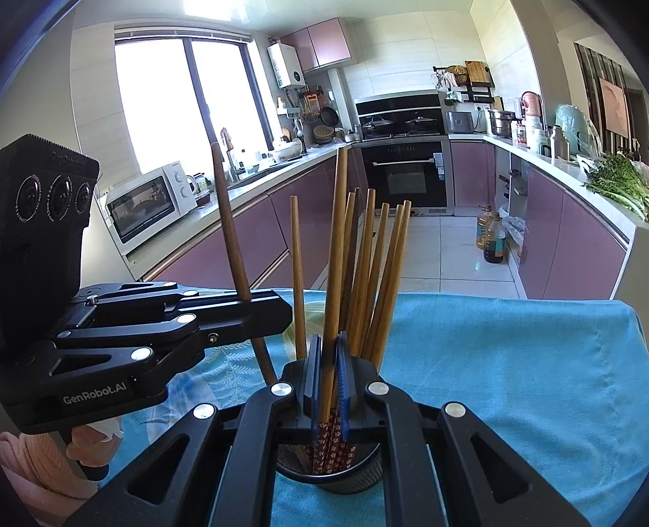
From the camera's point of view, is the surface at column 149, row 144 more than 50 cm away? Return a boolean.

True

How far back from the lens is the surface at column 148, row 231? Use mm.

761 mm from the camera.

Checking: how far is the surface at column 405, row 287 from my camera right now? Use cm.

The surface at column 405, row 287 sits about 147.4 cm away.

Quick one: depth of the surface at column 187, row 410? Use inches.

The depth is 10.0 in.

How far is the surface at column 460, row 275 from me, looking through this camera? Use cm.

That's 142.6 cm.

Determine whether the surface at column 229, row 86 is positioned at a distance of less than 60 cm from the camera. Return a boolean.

False

